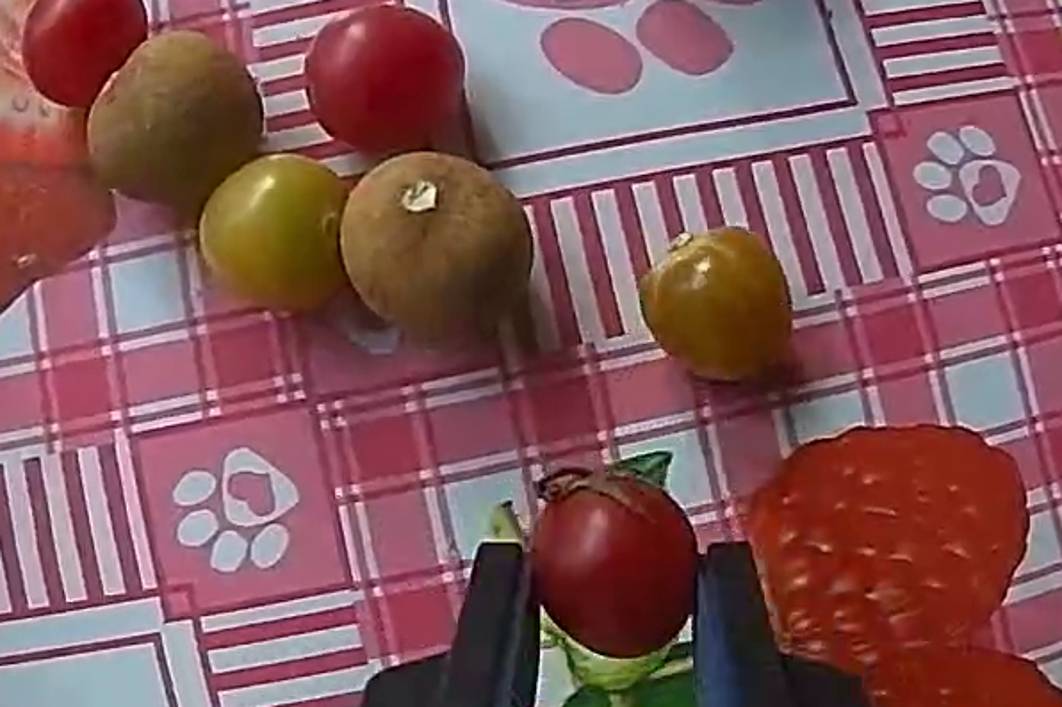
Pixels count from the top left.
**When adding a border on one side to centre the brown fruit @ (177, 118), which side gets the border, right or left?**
left

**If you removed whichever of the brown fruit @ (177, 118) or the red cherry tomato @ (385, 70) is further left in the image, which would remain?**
the red cherry tomato

